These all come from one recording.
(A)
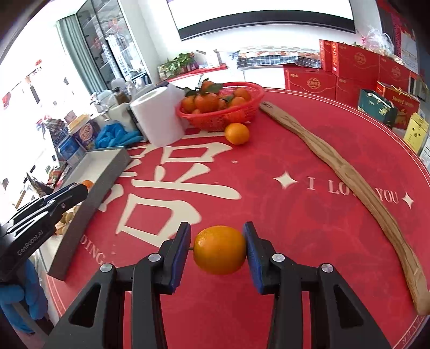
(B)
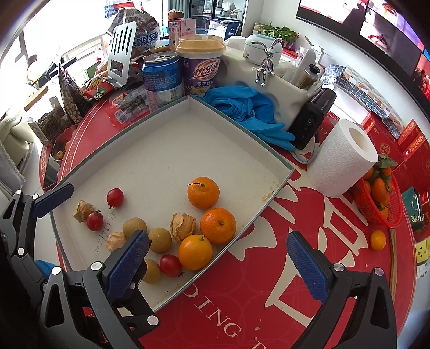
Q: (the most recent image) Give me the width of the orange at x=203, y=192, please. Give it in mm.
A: That'd be about 35 mm.
